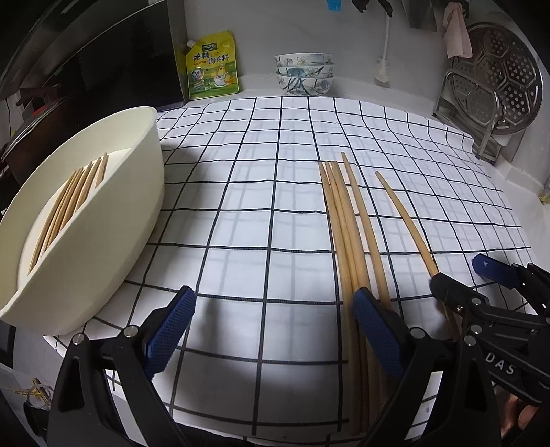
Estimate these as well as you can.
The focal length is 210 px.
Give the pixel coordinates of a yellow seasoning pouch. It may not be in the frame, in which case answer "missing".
column 211, row 65
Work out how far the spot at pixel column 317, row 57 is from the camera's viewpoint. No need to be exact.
Approx. 272 mm
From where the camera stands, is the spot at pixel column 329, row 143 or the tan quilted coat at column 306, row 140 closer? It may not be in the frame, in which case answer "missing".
missing
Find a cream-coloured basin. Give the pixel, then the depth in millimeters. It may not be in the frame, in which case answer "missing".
column 113, row 237, 103 mm
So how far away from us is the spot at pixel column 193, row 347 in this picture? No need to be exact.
Approx. 107 mm
